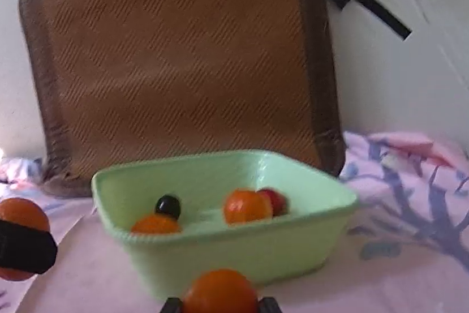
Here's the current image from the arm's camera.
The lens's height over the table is six inches.
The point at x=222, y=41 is six inches above the table.
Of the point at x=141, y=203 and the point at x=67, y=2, the point at x=141, y=203 is lower.
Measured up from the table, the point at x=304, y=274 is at zero inches.
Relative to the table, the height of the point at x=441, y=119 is two inches.
